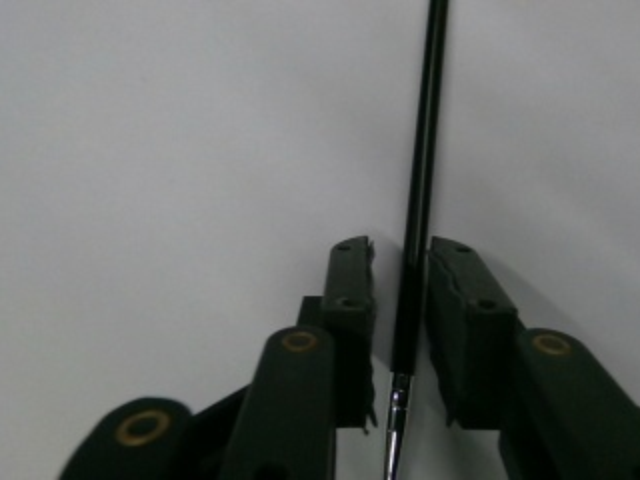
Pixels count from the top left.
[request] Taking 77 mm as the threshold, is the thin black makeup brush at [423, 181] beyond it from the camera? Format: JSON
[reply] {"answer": true}
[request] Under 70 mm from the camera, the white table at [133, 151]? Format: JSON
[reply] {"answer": false}
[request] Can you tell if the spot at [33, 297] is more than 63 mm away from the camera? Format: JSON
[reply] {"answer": true}
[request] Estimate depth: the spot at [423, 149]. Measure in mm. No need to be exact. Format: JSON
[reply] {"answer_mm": 110}
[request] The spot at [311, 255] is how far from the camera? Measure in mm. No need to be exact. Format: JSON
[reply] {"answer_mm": 111}
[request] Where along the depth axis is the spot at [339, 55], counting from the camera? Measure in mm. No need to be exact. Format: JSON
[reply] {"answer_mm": 121}
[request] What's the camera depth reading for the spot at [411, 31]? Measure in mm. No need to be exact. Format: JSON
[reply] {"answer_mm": 119}
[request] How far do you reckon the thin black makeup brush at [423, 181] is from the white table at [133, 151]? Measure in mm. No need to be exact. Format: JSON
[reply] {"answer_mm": 81}
